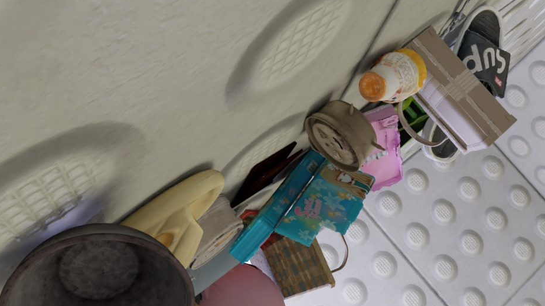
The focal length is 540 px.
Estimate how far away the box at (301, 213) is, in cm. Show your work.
Edge pixels: (327, 160), (241, 263)
Actual size ≈ 20.0 cm
Size in the image = √((327 − 241)² + (263 − 160)²) = 134 px
Distance = focal length × actual size / size in the image = 540 × 20.0 / 134 = 80.6 cm
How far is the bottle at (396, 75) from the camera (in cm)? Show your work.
Edge pixels: (360, 78), (426, 78)
Actual size ≈ 8.3 cm
Size in the image = 426 − 360 = 66 px
Distance = focal length × actual size / size in the image = 540 × 8.3 / 66 = 67.9 cm
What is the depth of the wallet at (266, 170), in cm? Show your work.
Edge pixels: (230, 202), (303, 150)
Actual size ≈ 12.8 cm
Size in the image = √((303 − 230)² + (202 − 150)²) = 90 px
Distance = focal length × actual size / size in the image = 540 × 12.8 / 90 = 76.8 cm
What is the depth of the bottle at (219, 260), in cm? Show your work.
Edge pixels: (188, 273), (243, 231)
Actual size ≈ 10.5 cm
Size in the image = √((243 − 188)² + (273 − 231)²) = 69 px
Distance = focal length × actual size / size in the image = 540 × 10.5 / 69 = 82.2 cm
